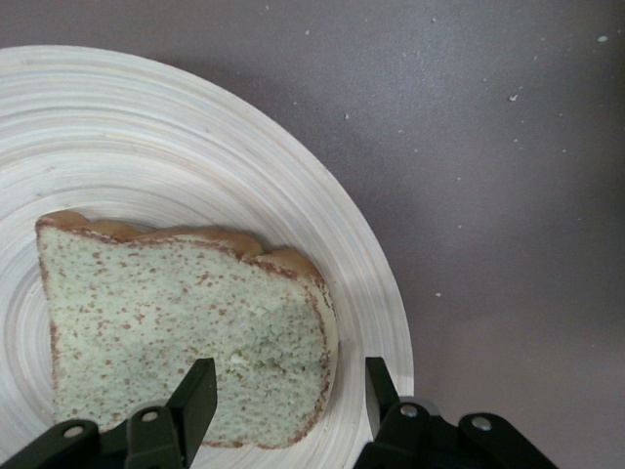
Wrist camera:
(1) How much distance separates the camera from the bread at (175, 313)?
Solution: 17 cm
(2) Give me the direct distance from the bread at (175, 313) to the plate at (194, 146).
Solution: 8 cm
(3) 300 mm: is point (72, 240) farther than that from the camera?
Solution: no
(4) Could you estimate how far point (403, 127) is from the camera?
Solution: 19 cm
